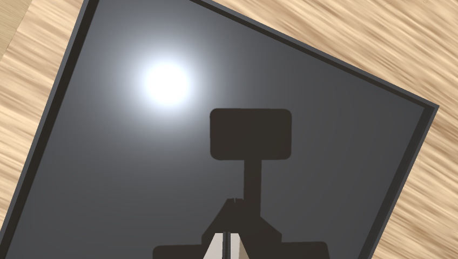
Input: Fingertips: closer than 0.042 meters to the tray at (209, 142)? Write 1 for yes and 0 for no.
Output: 0
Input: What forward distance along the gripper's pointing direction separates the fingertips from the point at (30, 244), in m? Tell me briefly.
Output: Something like 0.044 meters.
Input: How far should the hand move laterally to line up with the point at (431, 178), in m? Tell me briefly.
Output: About 0.199 meters right, I think.
